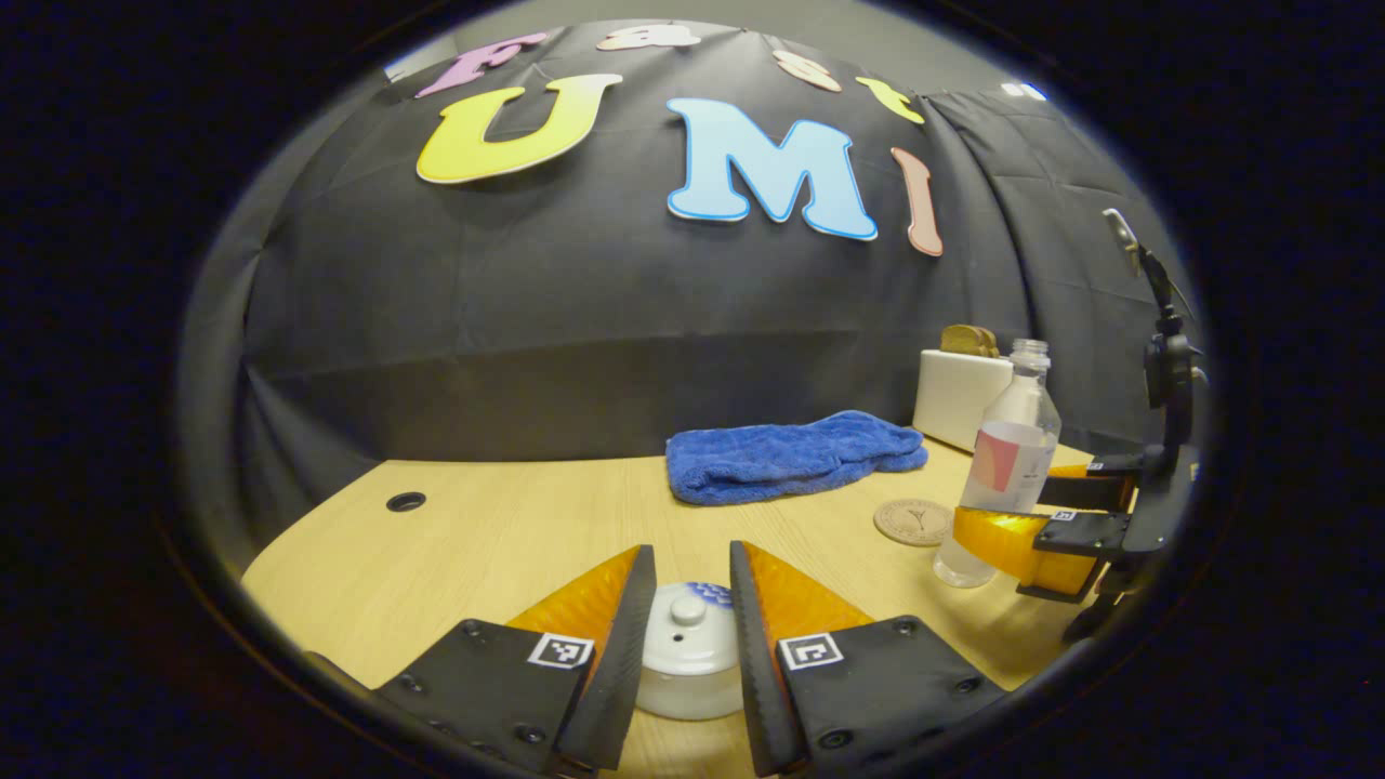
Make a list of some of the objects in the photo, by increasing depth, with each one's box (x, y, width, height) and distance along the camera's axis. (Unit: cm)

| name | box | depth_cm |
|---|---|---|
| round wooden coaster | [874, 500, 79, 46] | 27.6 |
| blue towel | [665, 410, 262, 95] | 38.4 |
| blue letter M | [667, 98, 211, 142] | 43.6 |

